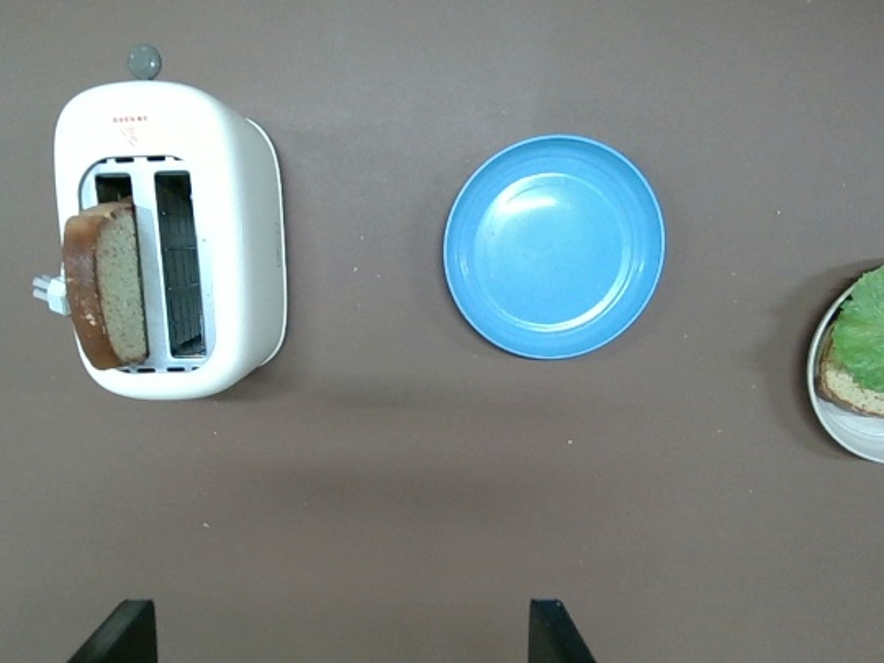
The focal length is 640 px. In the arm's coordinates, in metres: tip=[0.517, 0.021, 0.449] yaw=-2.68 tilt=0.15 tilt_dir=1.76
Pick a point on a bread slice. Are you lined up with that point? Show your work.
Bread slice: pixel (102, 244)
Going straight down, the gripper lands at: (392, 330)
Gap right in the image: about -0.170 m
Gap up in the image: about 0.090 m
Image right, in the arm's axes = (cos(yaw), sin(yaw)) = (cos(-2.68), sin(-2.68)) = (-0.895, -0.445)
Image up, in the arm's axes = (-sin(yaw), cos(yaw)) = (0.445, -0.895)
Move = gap right * image right + gap up * image up = -0.170 * (-0.895, -0.445) + 0.090 * (0.445, -0.895) = (0.192, -0.005) m
New position = tip + move = (0.517, 0.021) + (0.192, -0.005) = (0.709, 0.016) m
Length of the move = sqrt(0.192^2 + (-0.005)^2) = 0.192 m
Lined up (within 0.02 m)? 0.192 >= 0.02, so no
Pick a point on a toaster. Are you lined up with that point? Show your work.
Toaster: pixel (159, 144)
Going straight down, the gripper lands at: (392, 330)
Gap right in the image: about -0.150 m
Gap up in the image: about 0.154 m
Image right, in the arm's axes = (cos(yaw), sin(yaw)) = (cos(-2.68), sin(-2.68)) = (-0.895, -0.445)
Image up, in the arm's axes = (-sin(yaw), cos(yaw)) = (0.445, -0.895)
Move = gap right * image right + gap up * image up = -0.150 * (-0.895, -0.445) + 0.154 * (0.445, -0.895) = (0.203, -0.071) m
New position = tip + move = (0.517, 0.021) + (0.203, -0.071) = (0.720, -0.050) m
Length of the move = sqrt(0.203^2 + (-0.071)^2) = 0.215 m
Lined up (within 0.02 m)? 0.215 >= 0.02, so no
